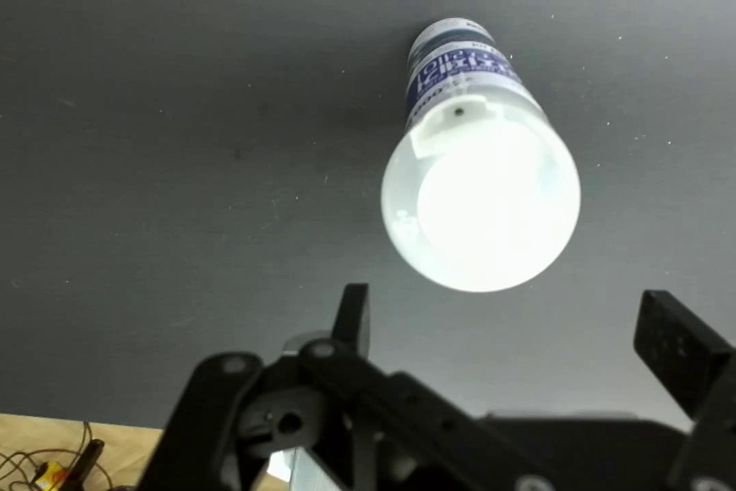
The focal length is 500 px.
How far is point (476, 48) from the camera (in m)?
0.241
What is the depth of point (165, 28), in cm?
33.1
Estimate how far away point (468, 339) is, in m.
0.480
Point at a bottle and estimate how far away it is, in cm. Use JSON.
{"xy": [480, 179], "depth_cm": 14.7}
